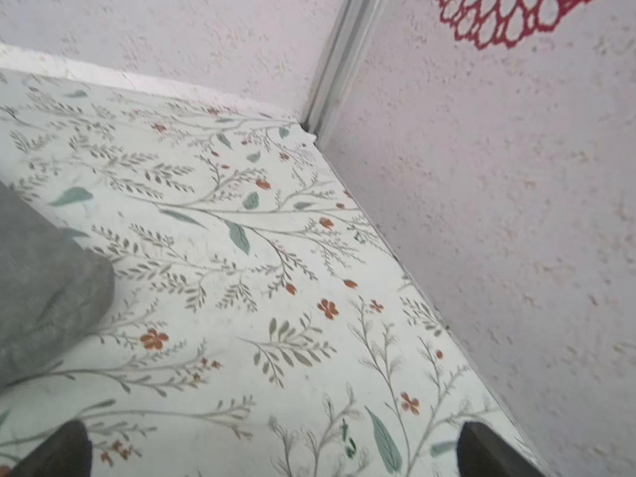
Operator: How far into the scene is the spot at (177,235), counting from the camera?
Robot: 284 millimeters
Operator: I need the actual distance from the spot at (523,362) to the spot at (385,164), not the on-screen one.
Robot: 250 millimeters
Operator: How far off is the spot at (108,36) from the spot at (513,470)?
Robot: 528 millimeters
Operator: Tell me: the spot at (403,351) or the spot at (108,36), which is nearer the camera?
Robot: The spot at (403,351)
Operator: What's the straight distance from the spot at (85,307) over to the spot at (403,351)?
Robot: 216 millimeters
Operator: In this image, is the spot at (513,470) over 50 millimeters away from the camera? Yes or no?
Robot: Yes
